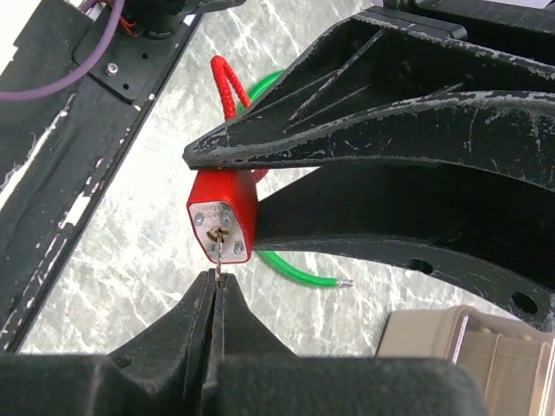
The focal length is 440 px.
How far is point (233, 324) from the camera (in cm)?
9.6
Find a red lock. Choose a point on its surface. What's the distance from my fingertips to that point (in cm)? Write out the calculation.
Where the fingertips would meet: pixel (216, 283), depth: about 14.9 cm
Red lock: pixel (223, 195), depth: about 14.7 cm
Ahead = object depth - fingertip depth = 14.7 - 14.9 = -0.2 cm
Right of the fingertips: about 0.3 cm
Down from the fingertips: about -3.0 cm
Straight-line distance = sqrt(ahead^2 + right^2 + down^2) = sqrt((-0.2)^2 + 0.3^2 + (-3.0)^2) = 3.0 cm
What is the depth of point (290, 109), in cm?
15.5
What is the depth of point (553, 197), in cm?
11.4
